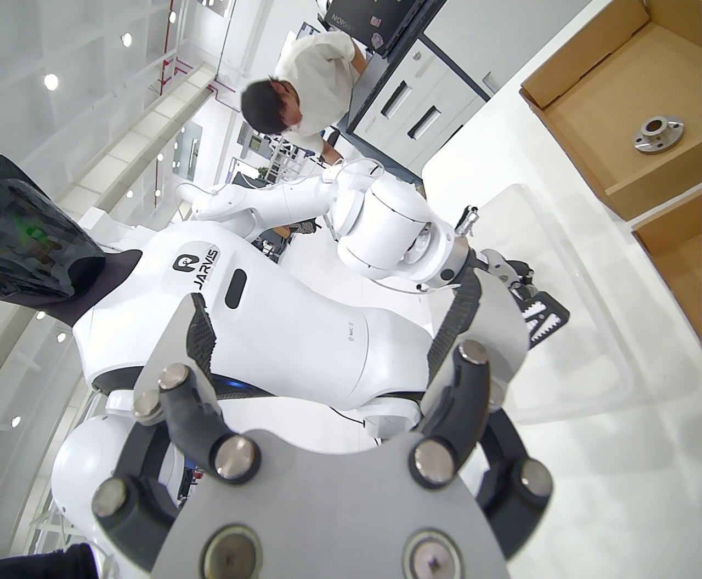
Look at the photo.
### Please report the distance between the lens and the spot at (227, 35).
444.4 cm

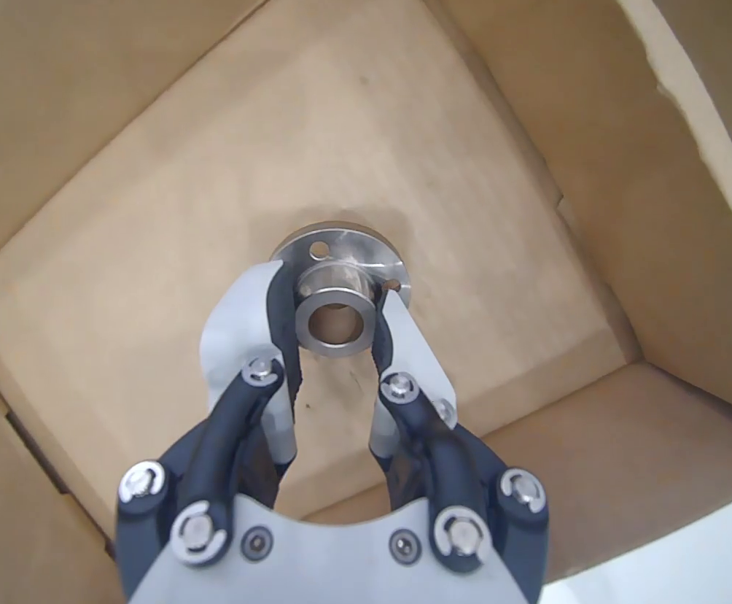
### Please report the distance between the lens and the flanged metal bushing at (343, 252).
12.0 cm

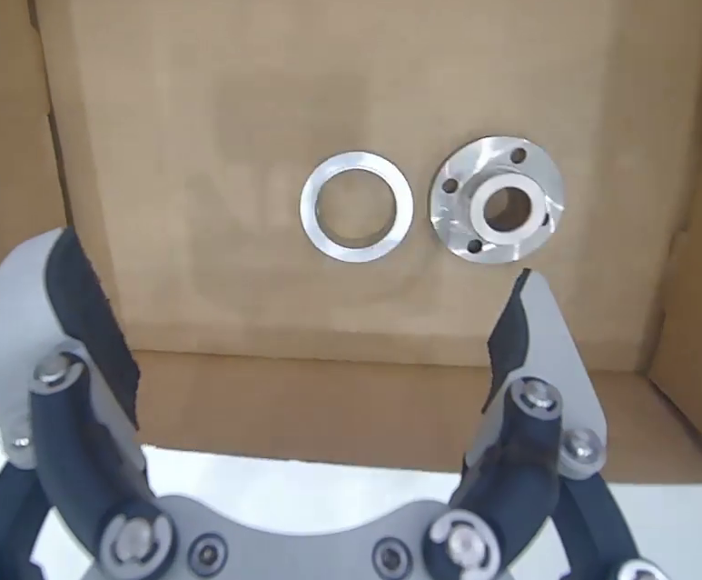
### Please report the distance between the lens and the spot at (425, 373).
22.6 cm

